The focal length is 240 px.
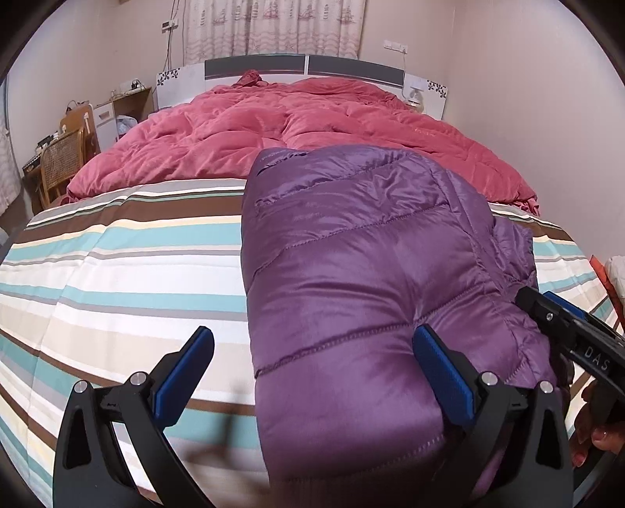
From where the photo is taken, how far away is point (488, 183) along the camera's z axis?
2.119 feet

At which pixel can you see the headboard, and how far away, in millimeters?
[305, 67], 1641 millimeters

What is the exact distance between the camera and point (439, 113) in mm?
1970

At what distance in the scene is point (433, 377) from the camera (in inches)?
3.51

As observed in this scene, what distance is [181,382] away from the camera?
0.08 meters

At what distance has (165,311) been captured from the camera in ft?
0.63

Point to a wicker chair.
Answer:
(63, 164)

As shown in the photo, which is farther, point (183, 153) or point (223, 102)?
point (223, 102)

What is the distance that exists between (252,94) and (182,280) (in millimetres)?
1471

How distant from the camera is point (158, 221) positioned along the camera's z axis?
0.908ft

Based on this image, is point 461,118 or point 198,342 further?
point 461,118

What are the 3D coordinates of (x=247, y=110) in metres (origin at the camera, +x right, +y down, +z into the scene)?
(-0.225, -0.520, 0.688)

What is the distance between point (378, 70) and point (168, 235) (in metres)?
2.43

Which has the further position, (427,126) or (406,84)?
(406,84)

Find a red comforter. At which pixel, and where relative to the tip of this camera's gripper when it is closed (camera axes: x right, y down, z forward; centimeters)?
(313,124), offset (0.2, -47.4, 55.5)

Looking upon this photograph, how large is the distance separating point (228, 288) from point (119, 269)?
0.14m

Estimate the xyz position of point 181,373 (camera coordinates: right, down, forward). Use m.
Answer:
(-0.052, 0.044, 0.076)

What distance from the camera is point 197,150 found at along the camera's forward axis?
1.604 ft

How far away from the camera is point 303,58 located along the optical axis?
1583 millimetres

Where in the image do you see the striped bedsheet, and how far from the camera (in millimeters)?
(116, 281), 200 millimeters

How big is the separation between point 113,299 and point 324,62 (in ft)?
7.76
